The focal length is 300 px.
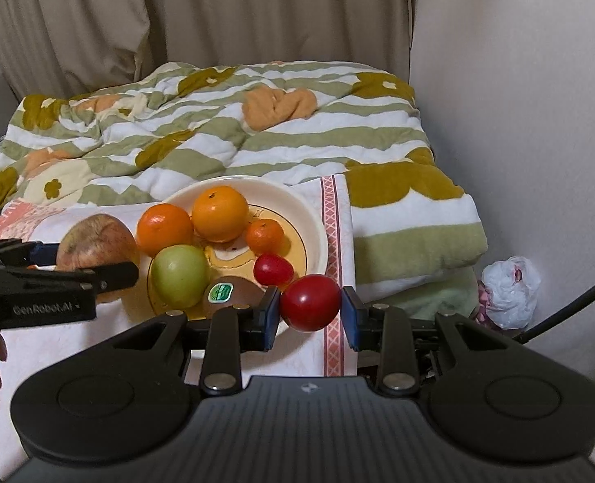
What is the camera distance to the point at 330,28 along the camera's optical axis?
108.5 cm

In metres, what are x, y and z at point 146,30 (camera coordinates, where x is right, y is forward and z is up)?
(-0.636, 0.916, 0.850)

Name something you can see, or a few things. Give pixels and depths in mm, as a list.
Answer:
- bowl (320,231): 274 mm
- tomato (310,303): 131 mm

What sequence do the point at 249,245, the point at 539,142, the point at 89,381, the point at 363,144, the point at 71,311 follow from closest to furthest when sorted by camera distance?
the point at 89,381 < the point at 71,311 < the point at 249,245 < the point at 539,142 < the point at 363,144

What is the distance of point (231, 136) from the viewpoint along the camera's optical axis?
2.393 feet

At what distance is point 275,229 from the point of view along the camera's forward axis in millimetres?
281

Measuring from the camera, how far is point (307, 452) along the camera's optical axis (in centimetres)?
4.1

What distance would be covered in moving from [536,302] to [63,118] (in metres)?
1.538

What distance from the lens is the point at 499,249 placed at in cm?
64.6

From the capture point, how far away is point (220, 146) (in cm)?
70.1

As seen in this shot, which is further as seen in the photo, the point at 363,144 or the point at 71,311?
the point at 363,144

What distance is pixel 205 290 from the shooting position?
243 mm

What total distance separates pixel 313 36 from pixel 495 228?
42.37 inches

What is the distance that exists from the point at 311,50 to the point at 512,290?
1225 mm

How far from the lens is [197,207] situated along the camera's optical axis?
0.286 m

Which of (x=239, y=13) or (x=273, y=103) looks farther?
(x=239, y=13)

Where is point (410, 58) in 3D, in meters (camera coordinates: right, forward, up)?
(0.464, 1.038, 0.751)

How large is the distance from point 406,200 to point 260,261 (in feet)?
0.929
